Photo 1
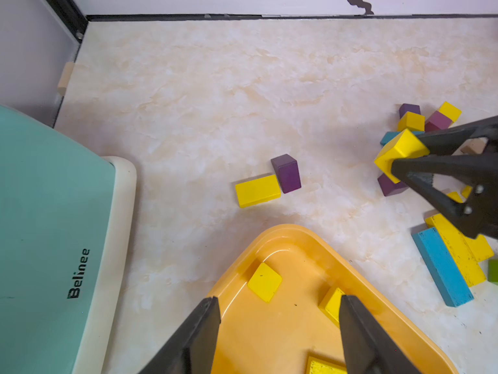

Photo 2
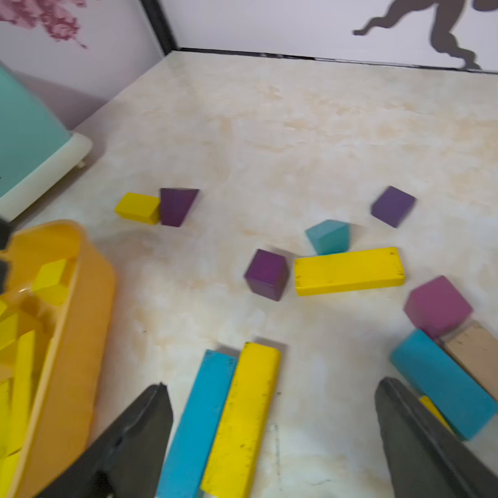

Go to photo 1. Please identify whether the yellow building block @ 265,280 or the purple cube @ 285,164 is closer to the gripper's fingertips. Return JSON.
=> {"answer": "yellow building block"}
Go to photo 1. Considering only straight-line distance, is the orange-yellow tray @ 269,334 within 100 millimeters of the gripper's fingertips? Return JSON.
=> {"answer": false}
